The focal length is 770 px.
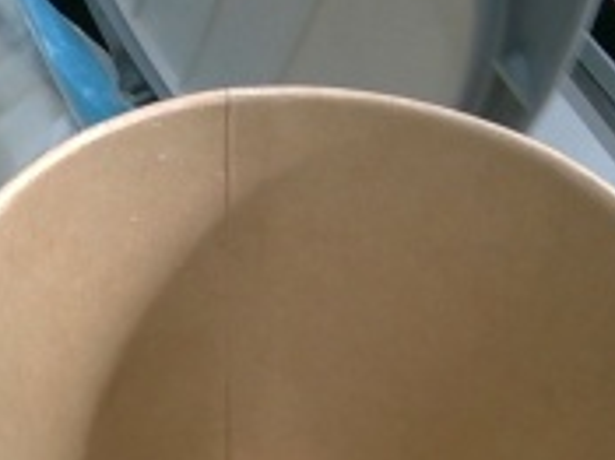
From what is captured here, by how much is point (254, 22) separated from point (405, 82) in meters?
0.063

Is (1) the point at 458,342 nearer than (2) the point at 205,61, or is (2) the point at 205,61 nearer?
(1) the point at 458,342

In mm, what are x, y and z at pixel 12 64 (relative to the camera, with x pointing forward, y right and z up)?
(284, -113, 63)

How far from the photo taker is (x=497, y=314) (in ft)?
0.350

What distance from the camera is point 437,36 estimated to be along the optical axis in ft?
0.524

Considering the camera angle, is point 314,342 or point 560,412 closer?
point 560,412

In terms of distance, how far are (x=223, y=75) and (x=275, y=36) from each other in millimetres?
36

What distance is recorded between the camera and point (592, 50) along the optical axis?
4.758ft

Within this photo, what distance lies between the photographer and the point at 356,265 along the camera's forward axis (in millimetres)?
119

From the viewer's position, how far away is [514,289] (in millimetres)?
102

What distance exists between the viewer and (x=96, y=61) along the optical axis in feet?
0.900

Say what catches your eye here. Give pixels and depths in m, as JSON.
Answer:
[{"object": "cup", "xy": [325, 426], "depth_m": 0.144}]

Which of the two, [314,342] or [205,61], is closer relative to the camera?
[314,342]

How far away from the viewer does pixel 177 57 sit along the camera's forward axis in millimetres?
261

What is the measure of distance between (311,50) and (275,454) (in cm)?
10.4

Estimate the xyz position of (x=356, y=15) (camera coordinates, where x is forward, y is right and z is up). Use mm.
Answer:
(181, 11, 49)

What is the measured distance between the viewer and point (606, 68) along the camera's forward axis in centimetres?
143.2

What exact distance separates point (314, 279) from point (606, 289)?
4.5 centimetres
